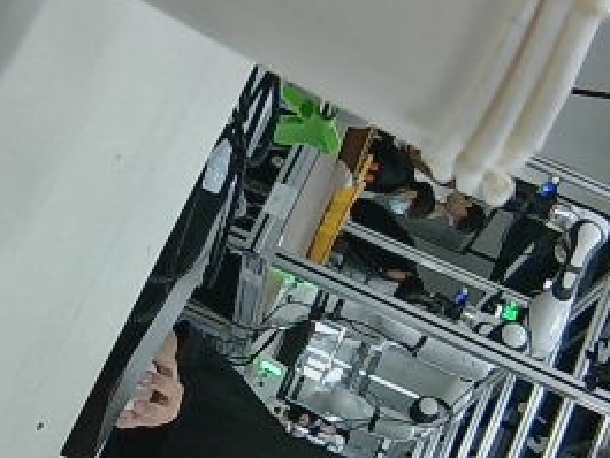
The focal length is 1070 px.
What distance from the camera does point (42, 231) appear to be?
0.34 metres

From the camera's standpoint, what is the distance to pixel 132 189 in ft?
1.46

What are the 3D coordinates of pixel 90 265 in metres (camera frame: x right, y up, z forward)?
(-0.087, -0.015, 0.427)

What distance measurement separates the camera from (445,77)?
18.8 centimetres

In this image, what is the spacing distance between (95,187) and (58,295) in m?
0.04

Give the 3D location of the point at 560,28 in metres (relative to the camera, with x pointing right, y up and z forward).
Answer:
(0.041, 0.032, 0.182)

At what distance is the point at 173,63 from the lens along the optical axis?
423mm

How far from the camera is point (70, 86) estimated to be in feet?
1.03

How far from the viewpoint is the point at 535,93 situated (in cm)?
18.9

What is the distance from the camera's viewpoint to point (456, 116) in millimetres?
190

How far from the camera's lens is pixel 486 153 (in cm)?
19.4

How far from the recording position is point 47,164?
32.1 centimetres

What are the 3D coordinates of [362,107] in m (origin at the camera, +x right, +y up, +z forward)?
(0.011, 0.023, 0.207)
